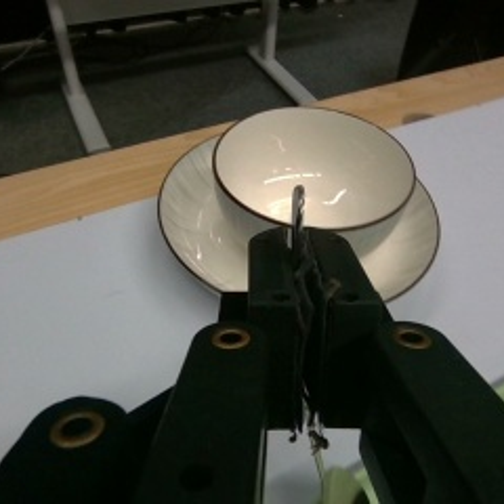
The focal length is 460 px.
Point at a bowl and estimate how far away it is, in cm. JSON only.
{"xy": [316, 148], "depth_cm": 29.9}
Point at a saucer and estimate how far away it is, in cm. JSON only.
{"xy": [206, 244], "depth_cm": 29.3}
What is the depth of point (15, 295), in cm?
27.5
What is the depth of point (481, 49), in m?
1.378
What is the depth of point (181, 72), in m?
1.757
